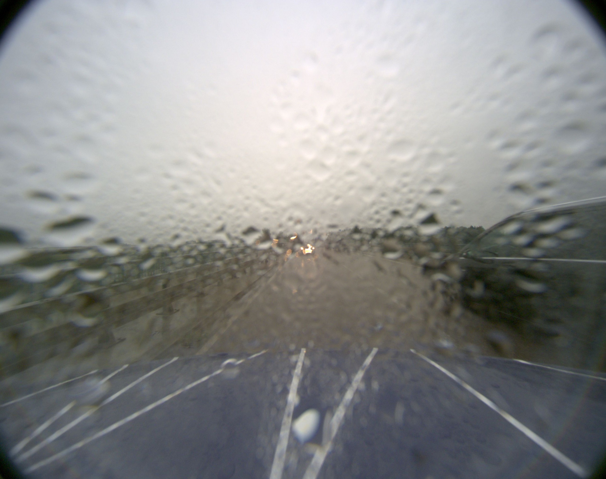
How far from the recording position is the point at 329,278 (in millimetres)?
8534

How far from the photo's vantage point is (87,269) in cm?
531

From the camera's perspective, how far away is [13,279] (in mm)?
3972

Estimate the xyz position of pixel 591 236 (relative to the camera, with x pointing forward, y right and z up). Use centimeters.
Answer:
(232, 314, 6)

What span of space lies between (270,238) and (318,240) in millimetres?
14981

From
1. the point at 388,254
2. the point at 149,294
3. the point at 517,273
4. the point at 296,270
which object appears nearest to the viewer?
the point at 517,273

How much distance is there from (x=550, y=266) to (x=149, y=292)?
5965 millimetres

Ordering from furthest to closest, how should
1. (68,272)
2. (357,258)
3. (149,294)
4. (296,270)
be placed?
(357,258), (296,270), (68,272), (149,294)

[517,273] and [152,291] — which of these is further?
[152,291]

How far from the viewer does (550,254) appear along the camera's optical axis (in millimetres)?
2669

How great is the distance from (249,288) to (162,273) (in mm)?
3628

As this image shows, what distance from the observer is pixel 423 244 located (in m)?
14.3

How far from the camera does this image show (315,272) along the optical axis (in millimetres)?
10259

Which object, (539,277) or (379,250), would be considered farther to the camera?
(379,250)

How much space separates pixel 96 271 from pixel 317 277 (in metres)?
6.92

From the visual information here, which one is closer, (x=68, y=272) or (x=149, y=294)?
(x=149, y=294)

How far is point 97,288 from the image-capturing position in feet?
18.2

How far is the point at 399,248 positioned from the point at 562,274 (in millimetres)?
16395

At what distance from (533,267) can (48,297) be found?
338 inches

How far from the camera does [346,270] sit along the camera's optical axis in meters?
10.5

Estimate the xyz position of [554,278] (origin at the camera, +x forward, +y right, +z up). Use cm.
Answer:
(256, 301, -44)

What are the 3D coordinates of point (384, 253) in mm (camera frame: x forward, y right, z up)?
(19585, 7385, -1079)

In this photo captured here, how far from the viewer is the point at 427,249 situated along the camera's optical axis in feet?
40.5
